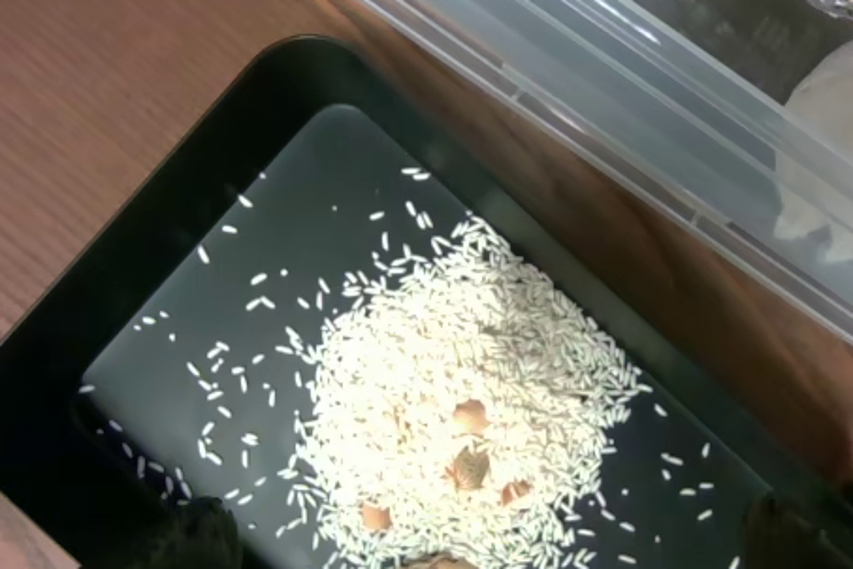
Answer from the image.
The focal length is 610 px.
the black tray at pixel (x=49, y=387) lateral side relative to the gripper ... Left.
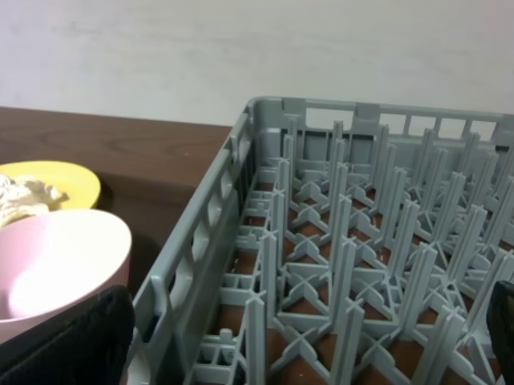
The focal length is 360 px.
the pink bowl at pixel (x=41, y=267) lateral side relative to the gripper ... Left.
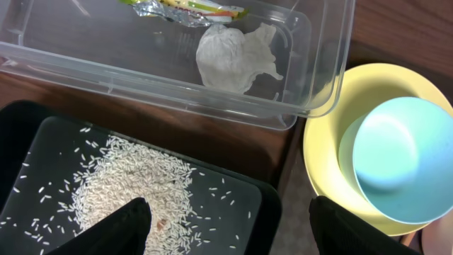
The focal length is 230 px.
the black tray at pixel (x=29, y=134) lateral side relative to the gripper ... Left.
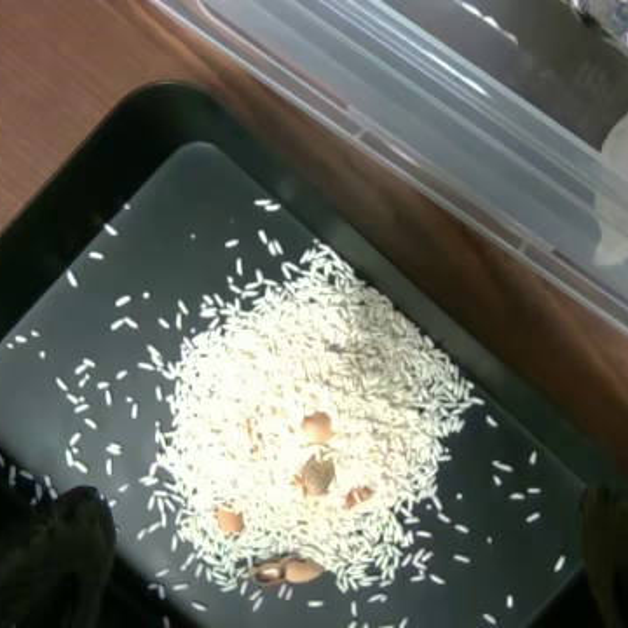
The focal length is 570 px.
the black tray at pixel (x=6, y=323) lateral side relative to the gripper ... Left.
